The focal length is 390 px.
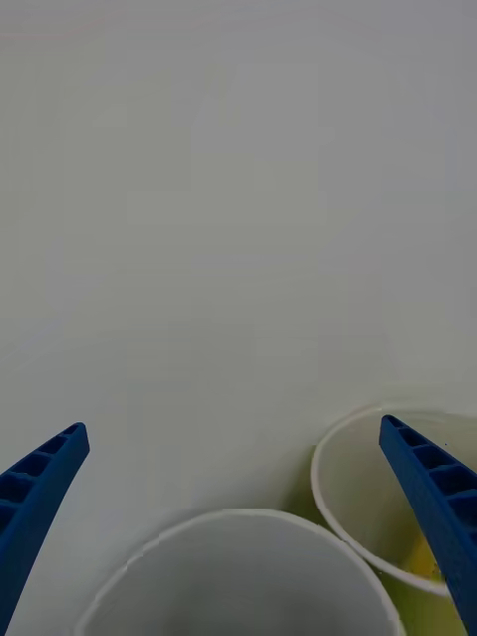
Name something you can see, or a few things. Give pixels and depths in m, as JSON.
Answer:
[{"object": "wall", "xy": [238, 199], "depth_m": 0.290}]

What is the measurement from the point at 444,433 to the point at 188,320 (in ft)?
1.03

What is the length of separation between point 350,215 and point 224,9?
183 mm

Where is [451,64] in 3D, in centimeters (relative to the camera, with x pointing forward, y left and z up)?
(38.0, -21.1, 25.2)

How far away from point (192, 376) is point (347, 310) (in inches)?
6.62

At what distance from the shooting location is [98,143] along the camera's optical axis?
0.23m

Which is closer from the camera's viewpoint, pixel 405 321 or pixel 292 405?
pixel 292 405

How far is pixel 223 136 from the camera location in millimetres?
274

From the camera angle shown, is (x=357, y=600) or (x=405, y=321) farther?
(x=405, y=321)

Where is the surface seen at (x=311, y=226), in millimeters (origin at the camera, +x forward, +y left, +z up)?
(331, -63, 80)

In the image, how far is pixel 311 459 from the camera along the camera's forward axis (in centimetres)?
40.5

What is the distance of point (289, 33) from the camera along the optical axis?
28.5cm

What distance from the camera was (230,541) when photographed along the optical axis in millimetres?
322

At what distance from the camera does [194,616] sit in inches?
12.73

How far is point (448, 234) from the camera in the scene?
0.43 metres

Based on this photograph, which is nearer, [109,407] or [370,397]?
[109,407]

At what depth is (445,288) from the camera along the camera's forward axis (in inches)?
17.74

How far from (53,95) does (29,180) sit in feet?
0.16
